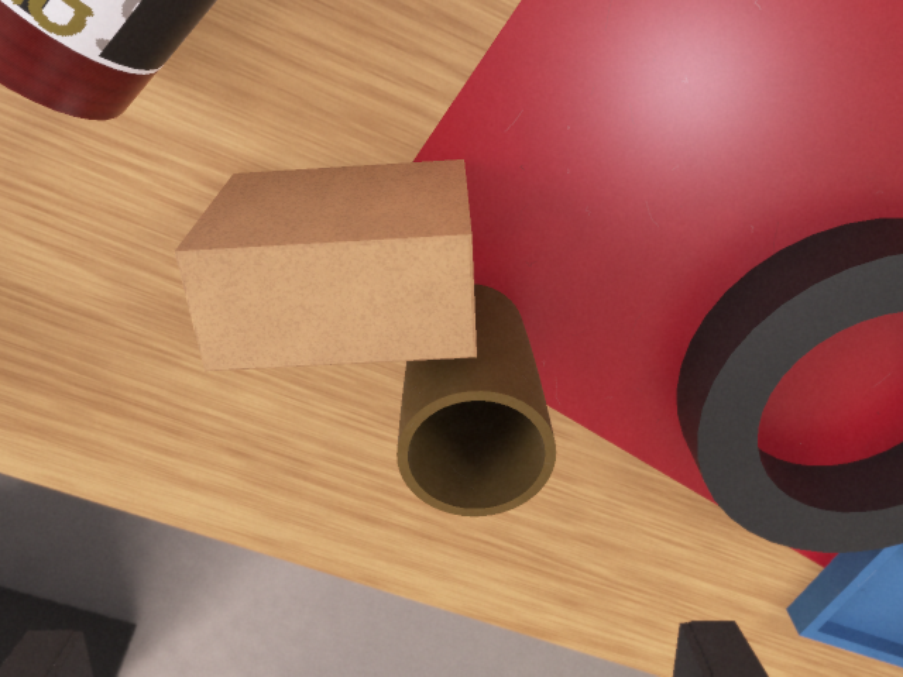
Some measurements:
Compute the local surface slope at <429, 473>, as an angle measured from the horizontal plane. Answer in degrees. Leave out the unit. 90
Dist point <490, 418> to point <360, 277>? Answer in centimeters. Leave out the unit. 7.9
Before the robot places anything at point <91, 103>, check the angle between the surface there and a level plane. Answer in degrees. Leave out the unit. 59
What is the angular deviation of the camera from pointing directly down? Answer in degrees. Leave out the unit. 30
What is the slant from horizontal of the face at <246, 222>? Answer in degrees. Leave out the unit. 90
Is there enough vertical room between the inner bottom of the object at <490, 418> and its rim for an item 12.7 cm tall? No.
